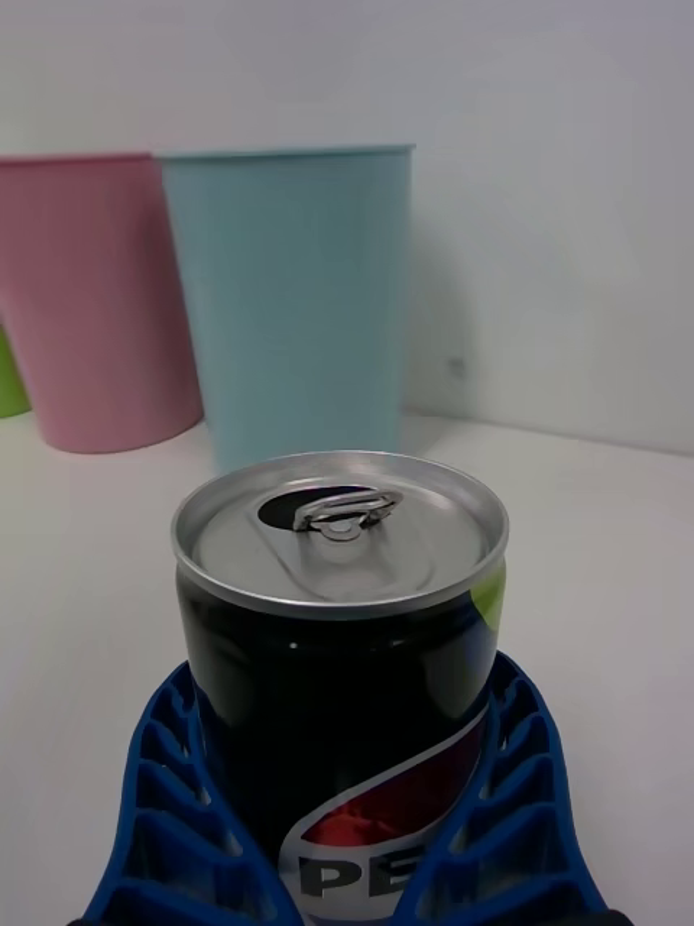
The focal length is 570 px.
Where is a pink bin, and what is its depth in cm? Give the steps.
Position in the image: (94, 290)
Edges: (65, 158), (116, 452)
Apparent size = √((116 - 65)² + (452 - 158)²) = 298 px
Real size ≈ 21.7 cm
Depth = focal length × real size / apparent size = 570 × 21.7 / 298 = 41.5 cm
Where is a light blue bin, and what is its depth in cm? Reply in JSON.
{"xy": [289, 304], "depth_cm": 33.2}
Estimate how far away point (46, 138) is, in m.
0.554
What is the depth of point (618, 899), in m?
0.188
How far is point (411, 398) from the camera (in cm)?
53.0
